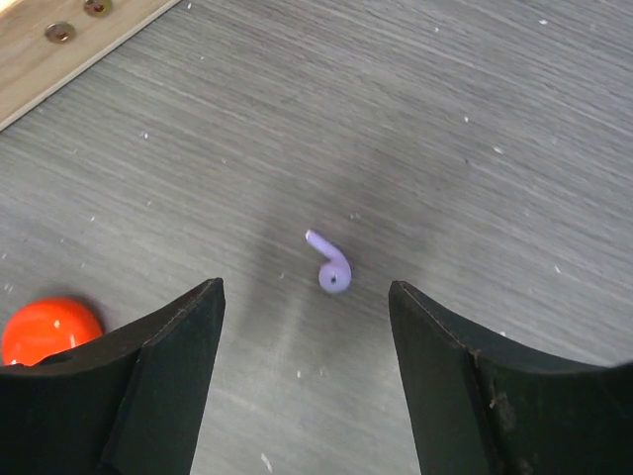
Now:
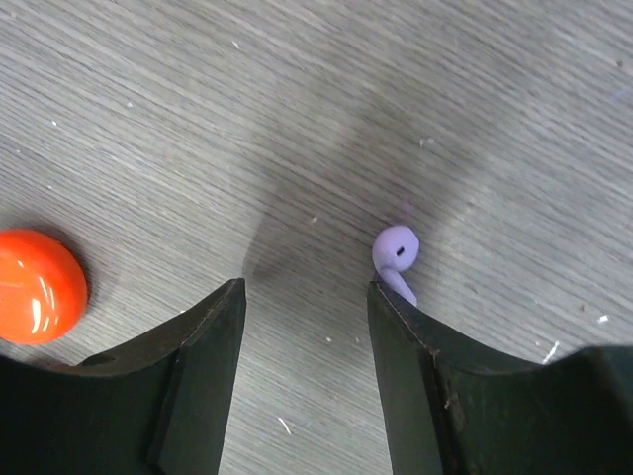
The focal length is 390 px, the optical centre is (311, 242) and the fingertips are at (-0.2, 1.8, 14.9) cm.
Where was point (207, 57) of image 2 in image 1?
[204, 170]
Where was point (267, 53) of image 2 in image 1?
[245, 166]
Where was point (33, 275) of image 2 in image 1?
[64, 331]
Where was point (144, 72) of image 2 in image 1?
[161, 181]
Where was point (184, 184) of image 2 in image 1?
[185, 257]
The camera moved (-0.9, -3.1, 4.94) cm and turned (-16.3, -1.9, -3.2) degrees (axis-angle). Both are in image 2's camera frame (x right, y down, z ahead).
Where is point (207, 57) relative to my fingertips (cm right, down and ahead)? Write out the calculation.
Match in image 1: (204, 170)
Lens distortion: small
With the camera's turn undone = (204, 170) rotated by (16.3, 1.9, 3.2) degrees = (215, 40)
Disparity in y = 40 − 57 = -17 px
Pixels from centre = 40 − 242 = -202 px
Depth = (focal length × move down − pixels from centre × move ahead) ÷ disparity = (390 × (-3.1) − (-202) × 4.94) ÷ (-17) = (-1209 − (-997.88)) ÷ (-17) = -211.12 ÷ (-17) = 12.4 cm
Right of the camera = (x − centre x) × depth ÷ focal length = (207 − 311) × 12.4 ÷ 390 = -3.3 cm
Down from the camera = (y − centre y) × depth ÷ focal length = (57 − 242) × 12.4 ÷ 390 = -5.9 cm
From the fingertips = (right, down, depth) − fingertips = (-3.3, -5.9, 12.4) − (-0.2, 1.8, 14.9) = (-3.1, -7.7, -2.5) cm
If I closed now, would that point be between the fingertips? no
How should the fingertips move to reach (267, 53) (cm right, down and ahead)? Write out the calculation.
Match in image 1: (245, 166)
Lens distortion: small
With the camera's turn undone = (245, 166) rotated by (16.3, 1.9, 3.2) degrees = (260, 38)
Disparity in y = 38 − 53 = -15 px
Pixels from centre = 38 − 242 = -204 px
Depth = (focal length × move down − pixels from centre × move ahead) ÷ disparity = (390 × (-3.1) − (-204) × 4.94) ÷ (-15) = (-1209 − (-1007.76)) ÷ (-15) = -201.24 ÷ (-15) = 13.4 cm
Right of the camera = (x − centre x) × depth ÷ focal length = (267 − 311) × 13.4 ÷ 390 = -1.5 cm
Down from the camera = (y − centre y) × depth ÷ focal length = (53 − 242) × 13.4 ÷ 390 = -6.5 cm
From the fingertips = (right, down, depth) − fingertips = (-1.5, -6.5, 13.4) − (-0.2, 1.8, 14.9) = (-1.3, -8.3, -1.5) cm
If I closed now, would that point be between the fingertips? no
